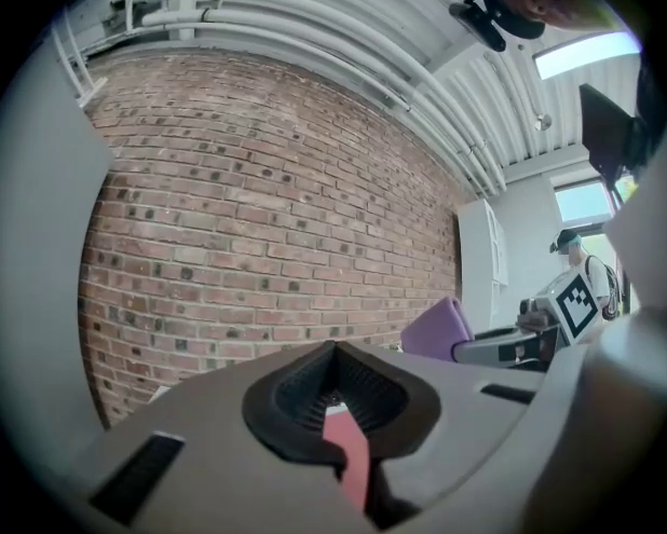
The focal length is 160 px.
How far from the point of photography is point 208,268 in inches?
17.85

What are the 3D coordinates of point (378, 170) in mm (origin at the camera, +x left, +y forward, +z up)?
(-259, 844, 557)

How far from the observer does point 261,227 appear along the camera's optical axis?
542 mm

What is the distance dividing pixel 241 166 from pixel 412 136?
145.9 cm

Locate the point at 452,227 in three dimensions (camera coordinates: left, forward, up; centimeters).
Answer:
(-108.4, 126.5, 36.1)

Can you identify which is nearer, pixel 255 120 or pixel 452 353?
pixel 452 353

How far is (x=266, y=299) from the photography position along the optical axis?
53.5cm

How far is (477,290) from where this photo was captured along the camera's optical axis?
3.351 ft

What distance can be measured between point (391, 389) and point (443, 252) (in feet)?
4.456

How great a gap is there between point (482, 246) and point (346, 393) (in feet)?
4.972

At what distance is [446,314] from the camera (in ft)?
0.621

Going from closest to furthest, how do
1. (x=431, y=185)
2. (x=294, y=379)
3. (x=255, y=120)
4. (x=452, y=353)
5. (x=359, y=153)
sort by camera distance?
(x=294, y=379) < (x=452, y=353) < (x=255, y=120) < (x=359, y=153) < (x=431, y=185)

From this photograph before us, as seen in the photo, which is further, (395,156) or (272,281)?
(395,156)

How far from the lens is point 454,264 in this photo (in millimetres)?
1224

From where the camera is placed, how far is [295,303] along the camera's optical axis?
582mm

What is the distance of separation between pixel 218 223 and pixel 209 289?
21.9 centimetres

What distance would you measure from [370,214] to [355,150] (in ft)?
1.250

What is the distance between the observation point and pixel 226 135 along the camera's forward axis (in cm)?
47.4

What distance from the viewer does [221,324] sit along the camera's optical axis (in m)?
0.460

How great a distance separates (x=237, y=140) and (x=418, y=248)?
1.100 metres

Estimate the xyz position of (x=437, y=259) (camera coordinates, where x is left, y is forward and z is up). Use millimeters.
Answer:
(-762, 1073, 53)

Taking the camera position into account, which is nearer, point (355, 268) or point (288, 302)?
point (288, 302)

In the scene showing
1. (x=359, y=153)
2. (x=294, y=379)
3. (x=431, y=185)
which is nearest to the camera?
(x=294, y=379)
